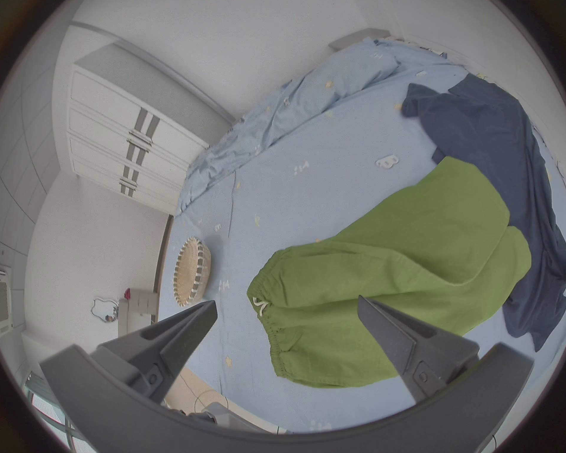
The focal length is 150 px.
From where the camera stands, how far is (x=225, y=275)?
0.472 meters

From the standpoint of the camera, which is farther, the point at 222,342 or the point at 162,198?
the point at 162,198

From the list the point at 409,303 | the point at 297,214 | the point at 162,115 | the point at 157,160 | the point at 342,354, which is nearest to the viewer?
the point at 409,303

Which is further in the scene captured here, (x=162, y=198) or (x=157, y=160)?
(x=162, y=198)

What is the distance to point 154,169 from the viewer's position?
125.3cm

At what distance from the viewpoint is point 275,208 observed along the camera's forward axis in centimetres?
43.4

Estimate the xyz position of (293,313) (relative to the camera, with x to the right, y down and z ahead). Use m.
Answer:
(0.020, 0.161, 0.261)

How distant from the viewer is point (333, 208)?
0.326m

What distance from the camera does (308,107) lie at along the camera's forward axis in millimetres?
459

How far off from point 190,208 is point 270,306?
93.4 centimetres

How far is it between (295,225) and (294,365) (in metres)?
0.305

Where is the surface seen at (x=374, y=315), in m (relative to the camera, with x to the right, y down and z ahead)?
(0.050, 0.048, 0.069)

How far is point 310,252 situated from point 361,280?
0.110m

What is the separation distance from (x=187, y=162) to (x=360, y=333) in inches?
66.15

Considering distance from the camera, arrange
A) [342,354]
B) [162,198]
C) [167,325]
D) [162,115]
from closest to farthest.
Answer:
[167,325]
[342,354]
[162,115]
[162,198]

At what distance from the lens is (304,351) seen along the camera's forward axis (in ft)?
0.796

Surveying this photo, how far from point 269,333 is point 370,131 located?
0.543 m

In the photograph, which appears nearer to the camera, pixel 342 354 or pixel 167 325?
pixel 167 325

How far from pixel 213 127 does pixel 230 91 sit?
1.268 ft

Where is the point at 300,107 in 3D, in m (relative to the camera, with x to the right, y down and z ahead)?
(0.065, -0.432, 0.473)

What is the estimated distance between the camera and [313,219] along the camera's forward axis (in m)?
0.348

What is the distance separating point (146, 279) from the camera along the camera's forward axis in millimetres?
2285

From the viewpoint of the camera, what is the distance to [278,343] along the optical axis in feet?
0.899
